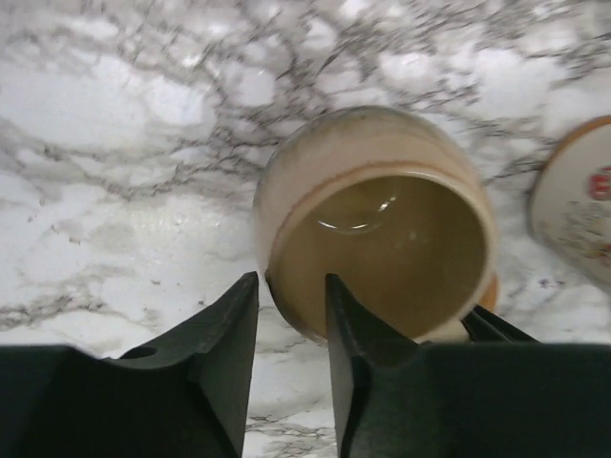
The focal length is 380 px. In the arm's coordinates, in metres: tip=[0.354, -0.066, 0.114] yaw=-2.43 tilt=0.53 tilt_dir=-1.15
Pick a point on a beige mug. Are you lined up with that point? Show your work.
Beige mug: pixel (369, 197)
Spot straight below the gripper: (289, 273)
Error right in the image ≈ 0.051 m
Error up in the image ≈ 0.016 m
Image right, in the arm's axes = (cos(yaw), sin(yaw)) = (cos(-2.43), sin(-2.43)) = (-0.757, -0.653)
Image up, in the arm's axes = (-sin(yaw), cos(yaw)) = (0.653, -0.757)
Move = error right * image right + error up * image up = 0.051 * (-0.757, -0.653) + 0.016 * (0.653, -0.757) = (-0.028, -0.045) m
Target = tip + move = (0.354, -0.066) + (-0.028, -0.045) = (0.326, -0.111) m
Distance to move = sqrt((-0.028)^2 + (-0.045)^2) = 0.053 m
Lined up (within 0.02 m)? 0.053 >= 0.02, so no
